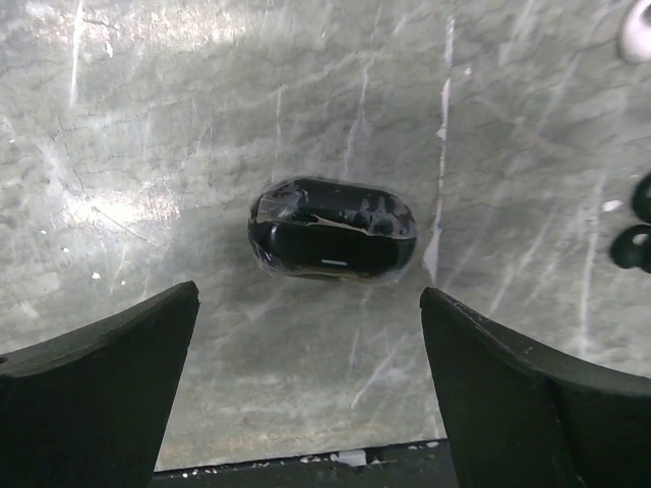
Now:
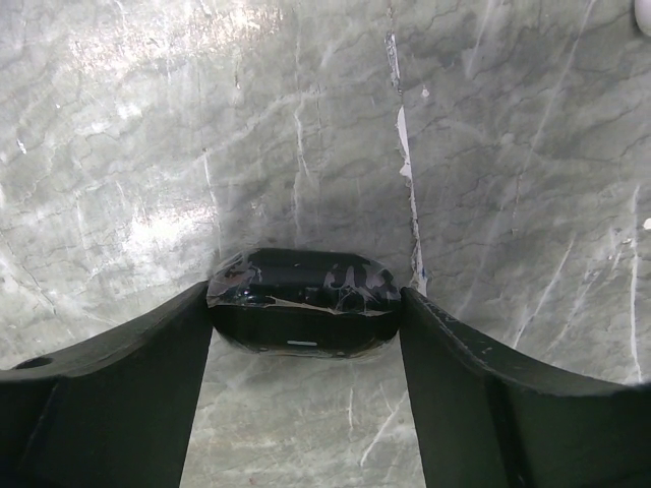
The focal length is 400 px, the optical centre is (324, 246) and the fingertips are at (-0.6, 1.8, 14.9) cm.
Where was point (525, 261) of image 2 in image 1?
[517, 225]
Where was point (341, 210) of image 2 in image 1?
[384, 159]
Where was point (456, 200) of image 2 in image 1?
[474, 165]
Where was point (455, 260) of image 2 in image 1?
[465, 217]
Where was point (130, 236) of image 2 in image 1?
[192, 154]
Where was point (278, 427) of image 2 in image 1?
[284, 363]
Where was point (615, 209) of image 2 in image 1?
[587, 191]
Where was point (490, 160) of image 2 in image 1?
[505, 135]
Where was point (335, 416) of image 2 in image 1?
[338, 355]
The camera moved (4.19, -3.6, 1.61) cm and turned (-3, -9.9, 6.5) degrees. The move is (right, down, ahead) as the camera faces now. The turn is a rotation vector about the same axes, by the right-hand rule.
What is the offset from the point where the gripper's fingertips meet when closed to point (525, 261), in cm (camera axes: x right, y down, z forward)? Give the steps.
Match in image 1: (517, 225)
Lens distortion: small
Corrected for the turn = (517, 225) rotated by (3, 9.9, -6.5) degrees = (607, 172)
Parallax in y = 172 - 261 = -89 px
Pixels from centre = 172 - 246 = -74 px
Depth = (focal length · move down - pixels from centre · move ahead) / parallax = (400 · (-3.6) - (-74) · 1.61) / (-89) = (-1440 - (-119.14)) / (-89) = -1320.86 / (-89) = 14.8 cm
Right of the camera = (x - centre x) · depth / focal length = (525 - 324) · 14.8 / 400 = 7.4 cm
Down from the camera = (y - centre y) · depth / focal length = (261 - 246) · 14.8 / 400 = 0.6 cm
Offset = (right, down, depth) - fingertips = (7.4, 0.6, 14.8) - (-0.6, 1.8, 14.9) = (8.0, -1.2, -0.1) cm
Between the fingers? no
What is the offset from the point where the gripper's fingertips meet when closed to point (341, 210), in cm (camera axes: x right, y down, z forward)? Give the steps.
Match in image 1: (384, 159)
Lens distortion: small
Corrected for the turn = (384, 159) rotated by (3, 9.9, -6.5) degrees = (446, 122)
Parallax in x = 446 - 341 = 105 px
Pixels from centre = 446 - 324 = 122 px
Depth = (focal length · move right - pixels from centre · move ahead) / parallax = (400 · 4.19 - 122 · 1.61) / 105 = (1676 - 196.42) / 105 = 1479.58 / 105 = 14.1 cm
Right of the camera = (x - centre x) · depth / focal length = (341 - 324) · 14.1 / 400 = 0.6 cm
Down from the camera = (y - centre y) · depth / focal length = (210 - 246) · 14.1 / 400 = -1.3 cm
Offset = (right, down, depth) - fingertips = (0.6, -1.3, 14.1) - (-0.6, 1.8, 14.9) = (1.2, -3.1, -0.8) cm
Between the fingers? no
